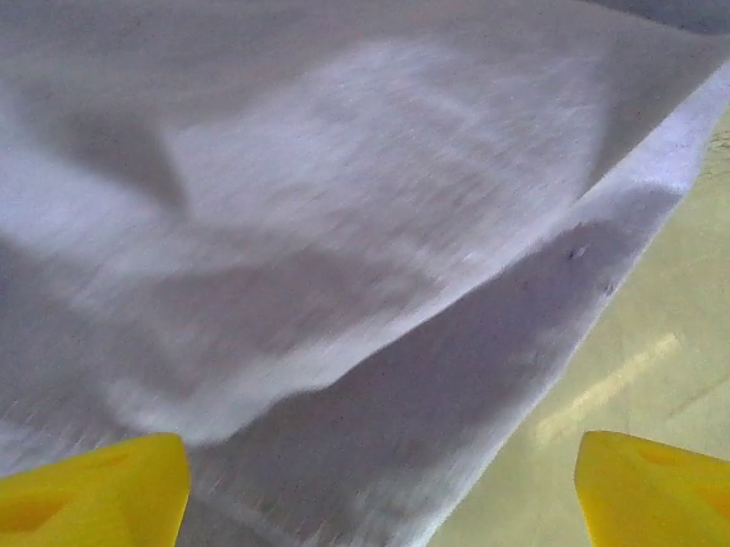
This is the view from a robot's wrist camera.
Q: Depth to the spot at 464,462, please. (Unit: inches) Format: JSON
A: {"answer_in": 5}
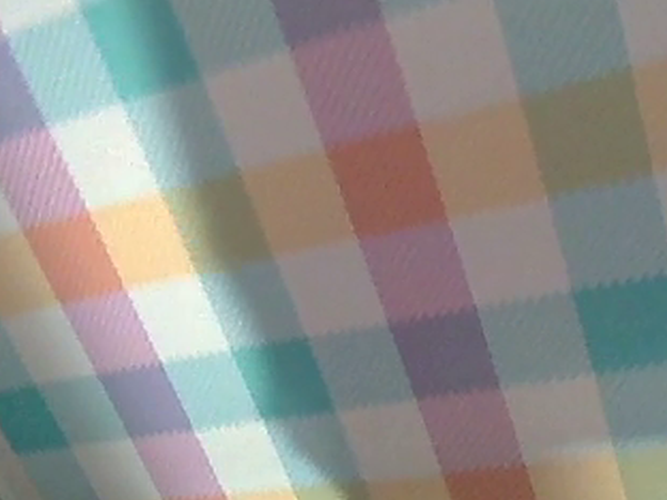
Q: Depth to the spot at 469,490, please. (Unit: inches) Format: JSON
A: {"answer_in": 33}
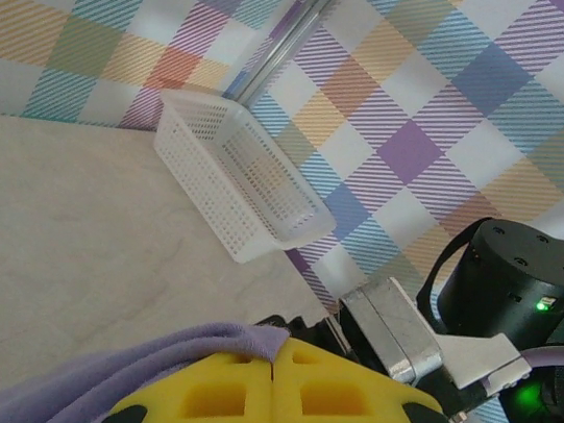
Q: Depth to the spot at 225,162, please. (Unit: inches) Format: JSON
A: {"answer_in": 35}
